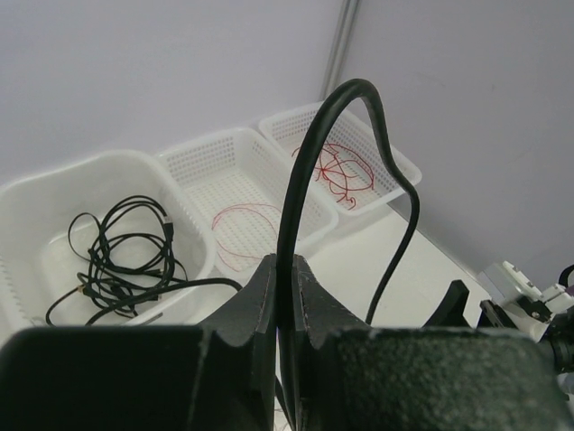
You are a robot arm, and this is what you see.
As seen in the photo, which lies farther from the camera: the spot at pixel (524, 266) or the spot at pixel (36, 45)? The spot at pixel (524, 266).
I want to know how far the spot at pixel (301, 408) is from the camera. 6.9 cm.
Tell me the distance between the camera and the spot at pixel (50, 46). 50.3 cm.
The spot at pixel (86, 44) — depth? 53.1 cm.
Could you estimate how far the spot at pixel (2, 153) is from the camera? 55.4 cm.
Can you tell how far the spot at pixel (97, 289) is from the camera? 63.2 cm.
